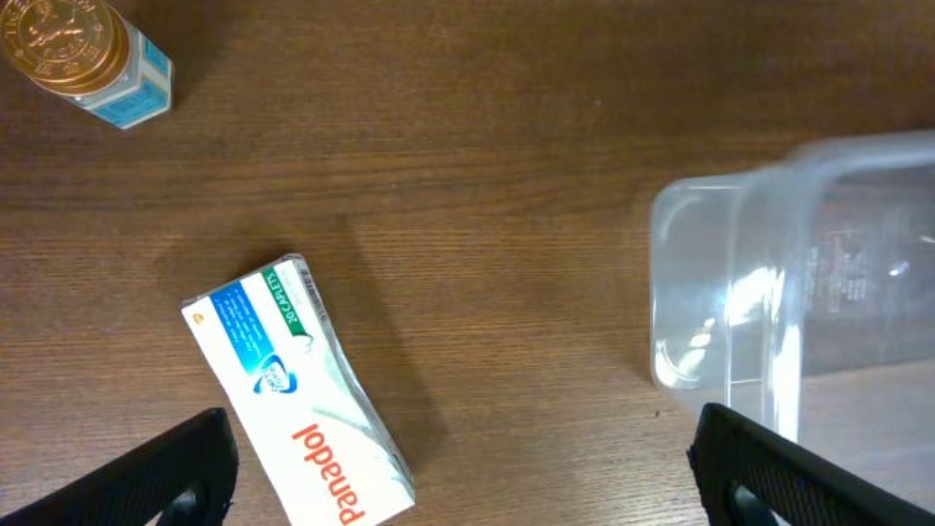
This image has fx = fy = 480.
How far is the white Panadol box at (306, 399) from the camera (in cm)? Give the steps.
Real size ~ 4.7 cm
Edges: (246, 430), (354, 376)
Apparent size = sqrt((354 - 246)**2 + (430 - 376)**2) = 121 px
Distance from the camera = focal length * real size / apparent size = 480 * 4.7 / 121 = 18.6 cm
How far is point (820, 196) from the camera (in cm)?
26.9
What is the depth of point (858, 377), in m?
0.270
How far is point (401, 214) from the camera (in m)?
0.237
